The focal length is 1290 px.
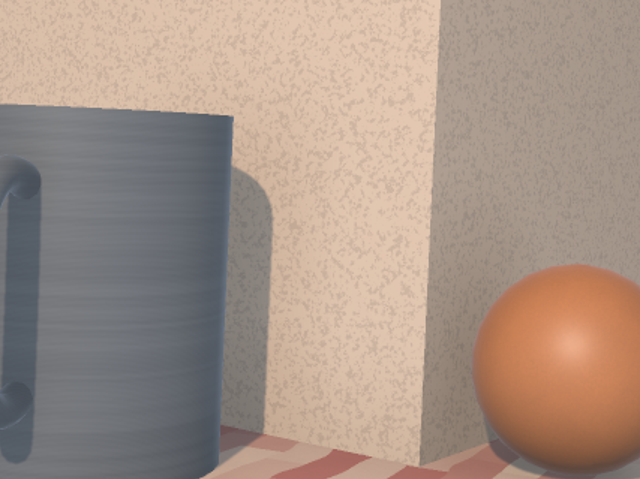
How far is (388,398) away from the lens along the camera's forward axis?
0.422 meters

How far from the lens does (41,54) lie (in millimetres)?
511

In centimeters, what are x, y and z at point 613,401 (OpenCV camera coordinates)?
(8.6, 4.8, 38.2)

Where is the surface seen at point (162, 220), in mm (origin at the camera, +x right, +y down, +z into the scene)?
(-45, -5, 369)

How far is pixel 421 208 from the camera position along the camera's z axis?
41.2 centimetres

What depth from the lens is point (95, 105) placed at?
49.5cm

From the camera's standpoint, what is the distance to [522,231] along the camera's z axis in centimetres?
46.4

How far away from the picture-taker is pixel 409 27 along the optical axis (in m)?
0.412

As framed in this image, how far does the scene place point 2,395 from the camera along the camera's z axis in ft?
1.145

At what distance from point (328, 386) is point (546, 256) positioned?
0.103 metres

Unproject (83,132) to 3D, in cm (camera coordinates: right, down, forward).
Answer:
(-6.6, -3.0, 35.7)

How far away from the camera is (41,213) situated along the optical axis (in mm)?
359

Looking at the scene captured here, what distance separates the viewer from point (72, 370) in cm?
36.2
